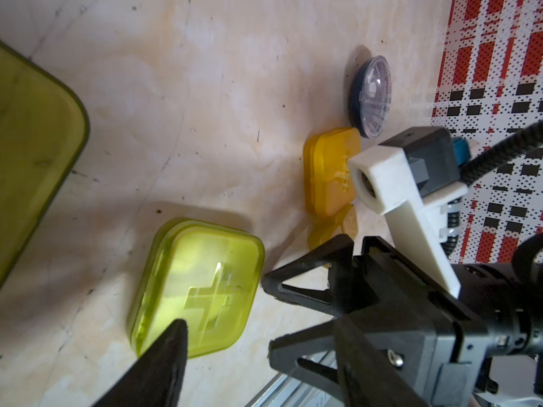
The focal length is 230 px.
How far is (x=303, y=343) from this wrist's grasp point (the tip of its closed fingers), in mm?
42

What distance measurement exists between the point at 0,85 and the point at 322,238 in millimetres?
213

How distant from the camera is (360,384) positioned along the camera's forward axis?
2.93 inches

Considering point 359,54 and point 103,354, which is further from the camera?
point 359,54

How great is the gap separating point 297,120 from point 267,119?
0.035 metres

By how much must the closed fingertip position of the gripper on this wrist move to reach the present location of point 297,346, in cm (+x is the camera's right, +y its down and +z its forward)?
(1.9, 2.3, 3.0)

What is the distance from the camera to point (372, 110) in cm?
24.0

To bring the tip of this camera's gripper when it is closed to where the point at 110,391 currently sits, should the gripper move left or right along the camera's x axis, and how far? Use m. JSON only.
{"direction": "left", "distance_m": 0.037}

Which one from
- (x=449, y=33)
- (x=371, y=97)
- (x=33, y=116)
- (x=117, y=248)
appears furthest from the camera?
(x=449, y=33)

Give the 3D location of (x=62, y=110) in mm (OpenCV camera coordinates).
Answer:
(-80, -33, 83)

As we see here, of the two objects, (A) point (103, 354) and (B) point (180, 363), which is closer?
(B) point (180, 363)

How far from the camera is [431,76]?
1.430 ft

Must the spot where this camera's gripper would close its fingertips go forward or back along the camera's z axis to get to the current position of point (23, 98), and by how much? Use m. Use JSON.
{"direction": "back", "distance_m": 0.021}

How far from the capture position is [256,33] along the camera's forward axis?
141 millimetres

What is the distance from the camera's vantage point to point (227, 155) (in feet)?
0.466

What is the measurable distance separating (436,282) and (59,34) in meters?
0.211

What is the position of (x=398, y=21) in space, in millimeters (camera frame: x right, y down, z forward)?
(155, -211, 288)

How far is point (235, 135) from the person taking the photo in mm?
143

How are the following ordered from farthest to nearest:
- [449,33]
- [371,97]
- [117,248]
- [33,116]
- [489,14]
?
[449,33]
[489,14]
[371,97]
[117,248]
[33,116]

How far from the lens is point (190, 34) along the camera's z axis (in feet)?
0.368

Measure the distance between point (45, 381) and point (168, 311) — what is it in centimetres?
5.5

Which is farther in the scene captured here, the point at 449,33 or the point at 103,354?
the point at 449,33

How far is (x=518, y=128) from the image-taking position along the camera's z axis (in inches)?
18.59

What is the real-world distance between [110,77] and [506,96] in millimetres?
676

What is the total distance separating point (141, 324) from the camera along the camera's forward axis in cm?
11.0

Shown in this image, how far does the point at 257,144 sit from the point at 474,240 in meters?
0.622

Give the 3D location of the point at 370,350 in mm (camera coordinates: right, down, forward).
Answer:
(32, 45, 76)
